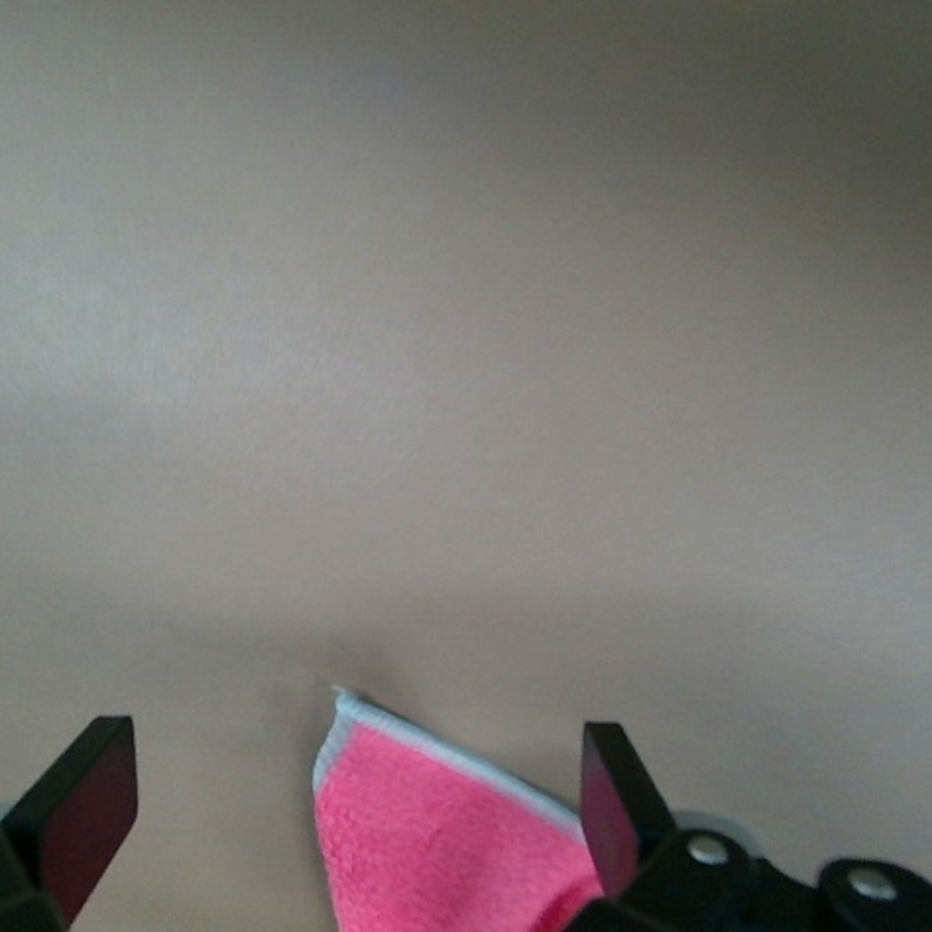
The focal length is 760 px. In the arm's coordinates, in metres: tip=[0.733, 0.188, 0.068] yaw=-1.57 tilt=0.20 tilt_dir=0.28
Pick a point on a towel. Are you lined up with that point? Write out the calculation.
Towel: at (439, 842)
Going straight down, the gripper lands at: (390, 678)
Gap right in the image: about 0.014 m
Gap up in the image: about -0.048 m
Image right, in the arm's axes = (cos(yaw), sin(yaw)) = (cos(-1.57), sin(-1.57)) = (0.001, -1.000)
Image up, in the arm's axes = (-sin(yaw), cos(yaw)) = (1.000, 0.001)
Move = gap right * image right + gap up * image up = 0.014 * (0.001, -1.000) + (-0.048) * (1.000, 0.001) = (-0.048, -0.014) m
Target = tip + move = (0.733, 0.188) + (-0.048, -0.014) = (0.685, 0.174) m
Length of the move = sqrt((-0.048)^2 + (-0.014)^2) = 0.050 m
Lined up (within 0.02 m)? 0.050 >= 0.02, so no
